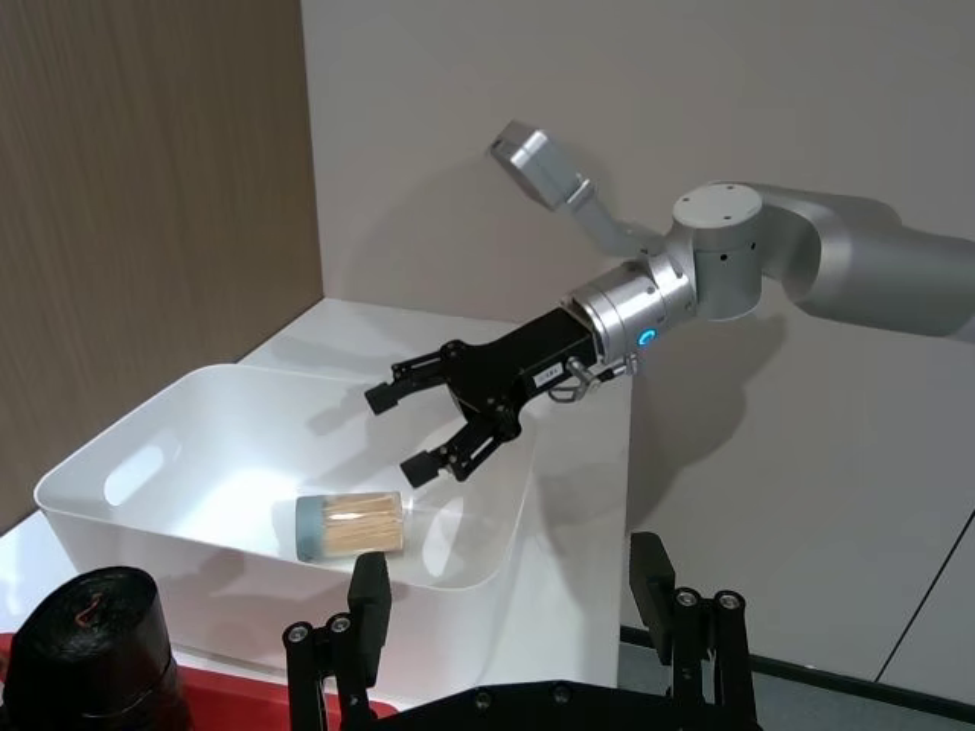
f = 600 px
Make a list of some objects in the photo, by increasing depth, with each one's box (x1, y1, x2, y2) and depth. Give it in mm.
1. black plastic bag roll: [3, 567, 192, 731]; 222 mm
2. red plastic tray: [0, 634, 396, 731]; 309 mm
3. toothpick container: [296, 492, 404, 562]; 457 mm
4. white plastic bin: [35, 366, 536, 699]; 513 mm

